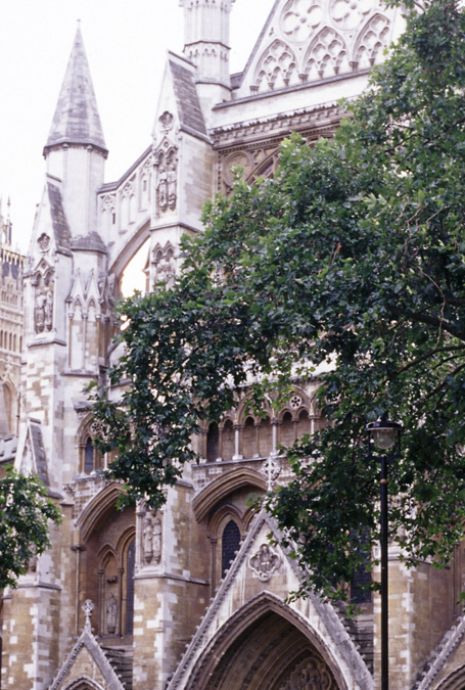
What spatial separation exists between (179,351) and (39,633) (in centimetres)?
2084

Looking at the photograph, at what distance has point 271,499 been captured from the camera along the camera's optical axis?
2024 cm

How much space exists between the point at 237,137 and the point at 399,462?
2242 centimetres

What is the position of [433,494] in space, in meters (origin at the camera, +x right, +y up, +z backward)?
(2.68, -1.98, -19.64)

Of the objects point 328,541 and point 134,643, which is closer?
point 328,541

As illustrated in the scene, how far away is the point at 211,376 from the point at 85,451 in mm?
21788

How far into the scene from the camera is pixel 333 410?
1991cm

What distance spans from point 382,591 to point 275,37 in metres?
25.9

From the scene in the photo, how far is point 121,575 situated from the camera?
4030 cm

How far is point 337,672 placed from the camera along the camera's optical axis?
110 feet

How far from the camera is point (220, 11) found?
43.3 meters

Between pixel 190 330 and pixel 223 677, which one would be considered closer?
pixel 190 330

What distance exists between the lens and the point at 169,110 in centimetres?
4068

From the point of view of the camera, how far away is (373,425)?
17.8 metres

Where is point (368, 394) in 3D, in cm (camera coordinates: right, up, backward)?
(172, -62, -1881)

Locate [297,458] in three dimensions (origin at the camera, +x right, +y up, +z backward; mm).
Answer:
(922, -1599, -20870)

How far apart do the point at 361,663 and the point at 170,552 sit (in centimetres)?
631

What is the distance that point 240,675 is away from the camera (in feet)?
120

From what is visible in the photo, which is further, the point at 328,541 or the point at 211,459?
the point at 211,459

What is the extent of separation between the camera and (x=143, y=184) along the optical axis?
42.8m

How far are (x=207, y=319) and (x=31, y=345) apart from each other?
22.0 metres
